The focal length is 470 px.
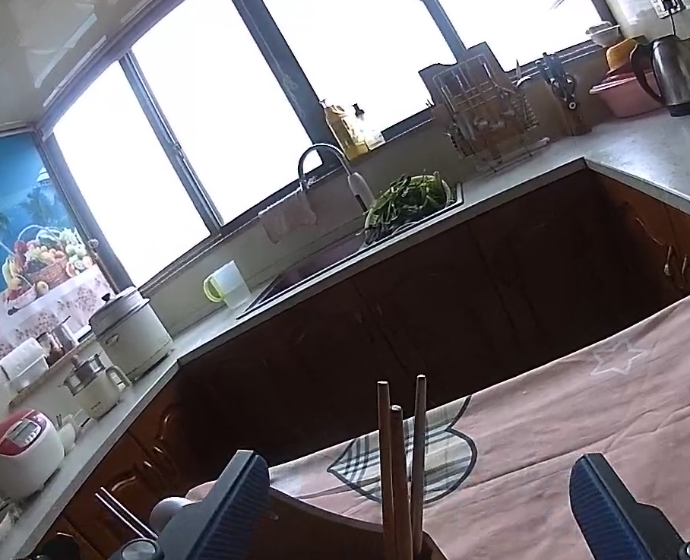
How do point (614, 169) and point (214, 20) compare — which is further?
point (214, 20)

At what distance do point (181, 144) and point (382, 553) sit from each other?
2222 millimetres

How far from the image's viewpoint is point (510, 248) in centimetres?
118.0

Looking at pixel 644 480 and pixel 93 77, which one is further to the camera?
pixel 93 77

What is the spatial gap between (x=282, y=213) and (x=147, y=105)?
3.146ft

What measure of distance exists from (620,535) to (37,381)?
1964mm

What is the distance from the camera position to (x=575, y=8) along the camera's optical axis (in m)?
1.492

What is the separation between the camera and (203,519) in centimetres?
8.8

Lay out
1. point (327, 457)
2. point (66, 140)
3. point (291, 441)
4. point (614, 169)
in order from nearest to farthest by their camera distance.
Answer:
point (327, 457) → point (614, 169) → point (291, 441) → point (66, 140)

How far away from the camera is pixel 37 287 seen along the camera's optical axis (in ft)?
6.073

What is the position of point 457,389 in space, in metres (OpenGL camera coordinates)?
(0.337, -0.331, -1.363)

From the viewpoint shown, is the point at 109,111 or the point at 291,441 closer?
the point at 291,441

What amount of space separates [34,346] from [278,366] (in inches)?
42.49

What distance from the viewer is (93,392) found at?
1.424 metres

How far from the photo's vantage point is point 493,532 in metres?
0.311

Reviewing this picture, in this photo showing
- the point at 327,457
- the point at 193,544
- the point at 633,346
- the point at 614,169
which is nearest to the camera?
the point at 193,544

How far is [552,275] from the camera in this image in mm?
1177

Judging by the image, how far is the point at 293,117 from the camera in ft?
6.399

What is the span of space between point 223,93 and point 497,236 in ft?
4.789

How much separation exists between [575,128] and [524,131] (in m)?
0.173

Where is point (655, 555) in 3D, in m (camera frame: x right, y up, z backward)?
(0.056, -0.050, -0.061)

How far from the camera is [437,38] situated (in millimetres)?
1707

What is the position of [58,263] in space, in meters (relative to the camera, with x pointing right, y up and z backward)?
(-1.438, 0.121, -2.026)
